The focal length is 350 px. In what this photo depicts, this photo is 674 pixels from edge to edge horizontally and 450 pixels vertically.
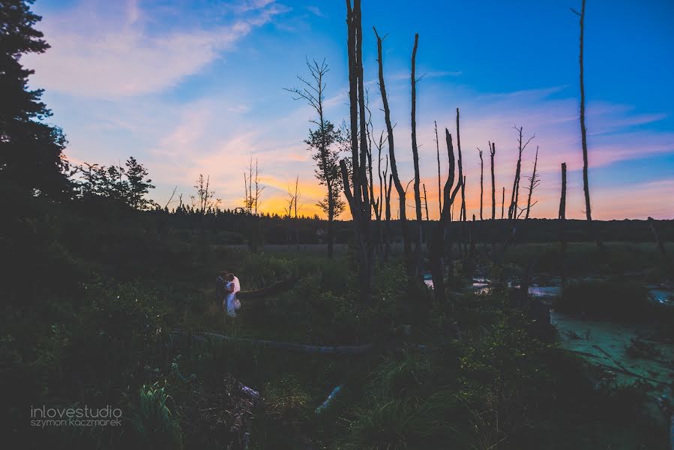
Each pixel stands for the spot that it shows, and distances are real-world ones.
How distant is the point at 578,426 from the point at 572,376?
1183mm

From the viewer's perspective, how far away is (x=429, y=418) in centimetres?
409

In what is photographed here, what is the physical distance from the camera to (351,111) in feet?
33.0

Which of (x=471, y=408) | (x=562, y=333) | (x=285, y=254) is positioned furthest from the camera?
(x=285, y=254)

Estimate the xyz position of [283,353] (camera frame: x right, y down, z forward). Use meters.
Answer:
(-0.95, 2.30, 6.33)

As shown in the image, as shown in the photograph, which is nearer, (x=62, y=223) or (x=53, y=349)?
(x=53, y=349)

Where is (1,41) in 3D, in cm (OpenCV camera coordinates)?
(-1225, -670, 1293)

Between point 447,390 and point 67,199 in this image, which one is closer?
point 447,390

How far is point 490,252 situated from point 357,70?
1067 inches

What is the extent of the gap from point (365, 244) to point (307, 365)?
163 inches

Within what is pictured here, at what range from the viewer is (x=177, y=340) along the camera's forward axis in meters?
5.96

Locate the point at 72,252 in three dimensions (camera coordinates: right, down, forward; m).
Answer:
(-7.02, 0.73, 9.38)

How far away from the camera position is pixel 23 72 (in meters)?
13.3

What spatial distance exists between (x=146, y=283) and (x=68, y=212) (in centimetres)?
345

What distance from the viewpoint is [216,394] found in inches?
173

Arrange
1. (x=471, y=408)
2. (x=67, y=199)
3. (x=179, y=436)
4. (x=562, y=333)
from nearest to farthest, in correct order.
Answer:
(x=179, y=436), (x=471, y=408), (x=562, y=333), (x=67, y=199)

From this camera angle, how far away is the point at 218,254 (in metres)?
12.1

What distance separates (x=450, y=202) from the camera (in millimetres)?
10406

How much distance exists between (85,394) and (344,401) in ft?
10.3

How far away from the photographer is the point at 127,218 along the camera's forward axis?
12.0m

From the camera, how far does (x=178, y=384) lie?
4.58 metres

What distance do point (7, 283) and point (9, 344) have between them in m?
4.01

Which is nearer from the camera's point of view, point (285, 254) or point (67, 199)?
point (67, 199)
